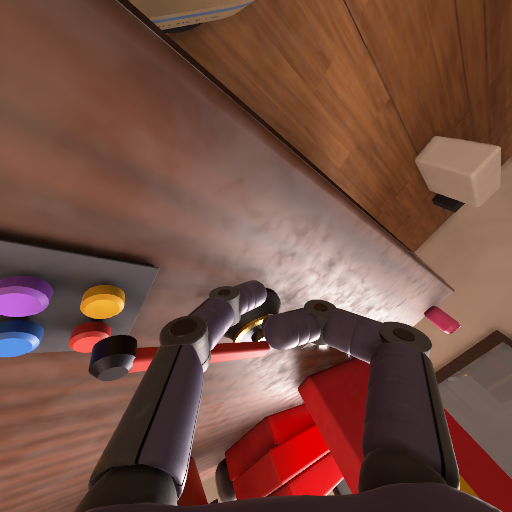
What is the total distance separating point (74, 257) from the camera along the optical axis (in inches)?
5.65

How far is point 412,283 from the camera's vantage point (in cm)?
53.1

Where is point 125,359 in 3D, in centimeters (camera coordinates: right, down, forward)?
(-9.5, 7.6, 14.8)

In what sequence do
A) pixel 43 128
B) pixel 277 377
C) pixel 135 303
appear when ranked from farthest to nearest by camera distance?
1. pixel 277 377
2. pixel 135 303
3. pixel 43 128

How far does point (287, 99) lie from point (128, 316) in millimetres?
998

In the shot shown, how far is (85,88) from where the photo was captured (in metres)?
0.106

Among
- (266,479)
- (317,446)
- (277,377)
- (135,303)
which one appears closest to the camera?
(135,303)

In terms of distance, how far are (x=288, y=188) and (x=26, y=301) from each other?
0.699 feet

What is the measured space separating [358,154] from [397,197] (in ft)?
2.183

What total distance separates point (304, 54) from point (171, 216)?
99.5 centimetres

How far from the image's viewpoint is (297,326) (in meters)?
0.092

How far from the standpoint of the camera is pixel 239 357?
222mm

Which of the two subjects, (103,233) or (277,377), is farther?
(277,377)

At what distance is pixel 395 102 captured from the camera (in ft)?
3.495

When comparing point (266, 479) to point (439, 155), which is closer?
point (266, 479)

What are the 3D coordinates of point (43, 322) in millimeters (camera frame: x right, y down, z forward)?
(-172, 54, 163)

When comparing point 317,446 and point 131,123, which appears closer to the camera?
point 131,123

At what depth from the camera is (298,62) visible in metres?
0.783

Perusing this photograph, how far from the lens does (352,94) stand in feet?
3.101

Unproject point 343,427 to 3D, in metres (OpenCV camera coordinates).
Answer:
(0.239, 0.468, 0.550)

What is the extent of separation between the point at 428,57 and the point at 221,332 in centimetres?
160.3

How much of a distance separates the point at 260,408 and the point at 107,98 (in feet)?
2.632

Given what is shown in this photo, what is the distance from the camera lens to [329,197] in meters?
0.225
